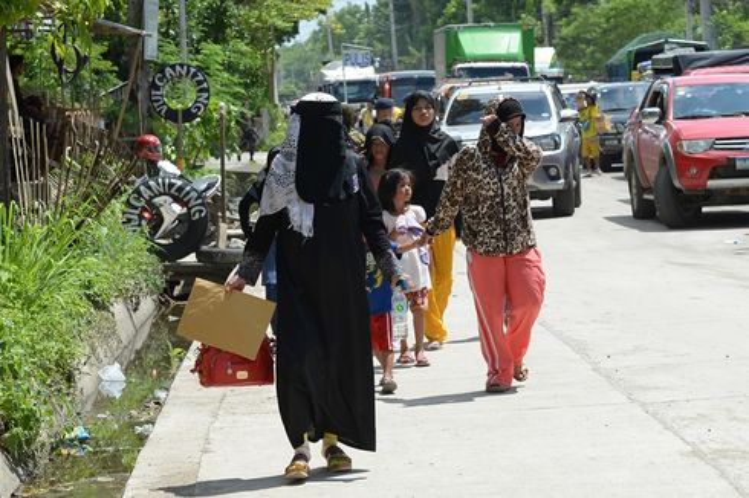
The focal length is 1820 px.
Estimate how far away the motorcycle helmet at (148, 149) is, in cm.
1960.9
